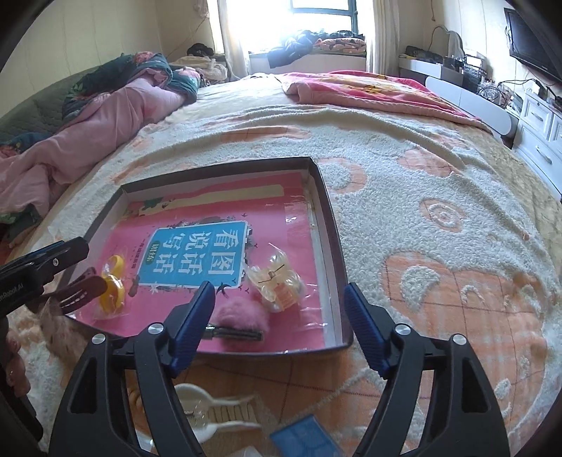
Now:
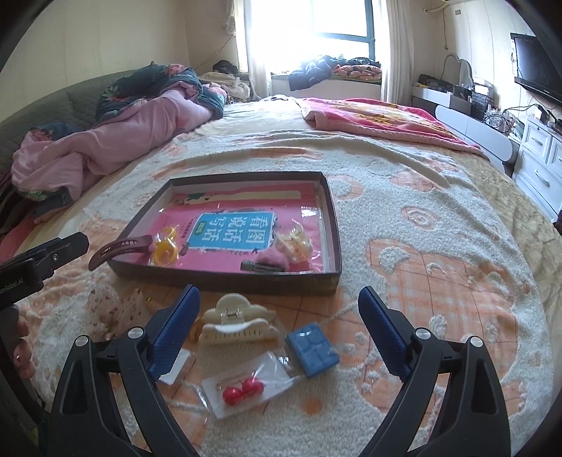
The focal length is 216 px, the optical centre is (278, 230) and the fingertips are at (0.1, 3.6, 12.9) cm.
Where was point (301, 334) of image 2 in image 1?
[292, 436]
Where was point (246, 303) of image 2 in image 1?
[207, 397]
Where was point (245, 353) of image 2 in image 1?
[220, 447]
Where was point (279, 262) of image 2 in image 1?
[252, 326]
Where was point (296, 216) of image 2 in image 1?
[278, 225]
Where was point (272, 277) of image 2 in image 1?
[243, 357]
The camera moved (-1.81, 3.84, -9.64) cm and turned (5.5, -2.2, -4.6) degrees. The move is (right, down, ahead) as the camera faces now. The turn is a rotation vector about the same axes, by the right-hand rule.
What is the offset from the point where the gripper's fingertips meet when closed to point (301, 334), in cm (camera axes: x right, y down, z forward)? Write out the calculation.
Match in image 1: (292, 436)
Lens distortion: too large to triangulate
Estimated depth ~ 16.4 cm
Right of the camera ~ 1.9 cm
Down from the camera ~ 8.6 cm
Offset = (right, down, depth) - fingertips = (1.9, 8.6, 16.4) - (0.1, 3.6, 12.9) = (1.8, 5.0, 3.5) cm
Between the fingers? no
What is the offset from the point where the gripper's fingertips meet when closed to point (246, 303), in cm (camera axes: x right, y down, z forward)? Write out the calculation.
Match in image 1: (207, 397)
Lens distortion: too large to triangulate
Estimated depth ~ 18.0 cm
Right of the camera ~ -2.8 cm
Down from the camera ~ 6.3 cm
Offset = (right, down, depth) - fingertips = (-2.8, 6.3, 18.0) - (0.1, 3.6, 12.9) = (-2.9, 2.7, 5.1) cm
Between the fingers? no
